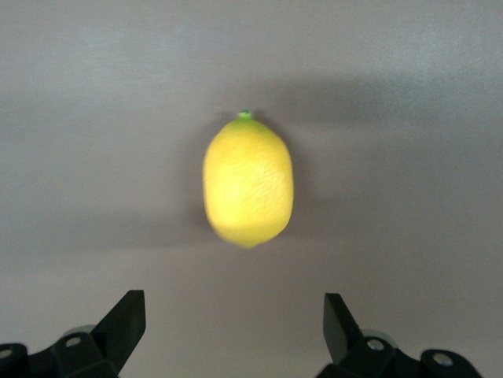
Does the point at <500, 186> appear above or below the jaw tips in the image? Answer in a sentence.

The point at <500, 186> appears above the jaw tips in the image.

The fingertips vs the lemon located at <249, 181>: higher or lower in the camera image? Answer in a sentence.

The fingertips are lower in the camera image.

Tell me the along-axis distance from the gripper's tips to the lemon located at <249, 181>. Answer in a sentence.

Along the tool axis, the lemon located at <249, 181> sits beyond the tool tip by 0.021 meters.

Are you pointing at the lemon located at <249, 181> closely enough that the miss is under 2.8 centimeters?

no

